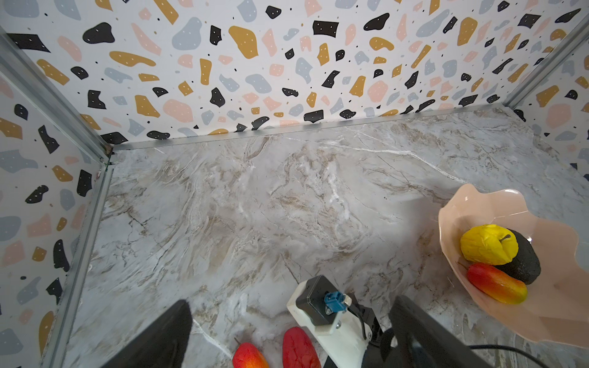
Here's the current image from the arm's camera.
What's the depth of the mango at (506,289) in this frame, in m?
0.322 metres from the camera.

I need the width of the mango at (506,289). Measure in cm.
I'd estimate 4.2 centimetres.

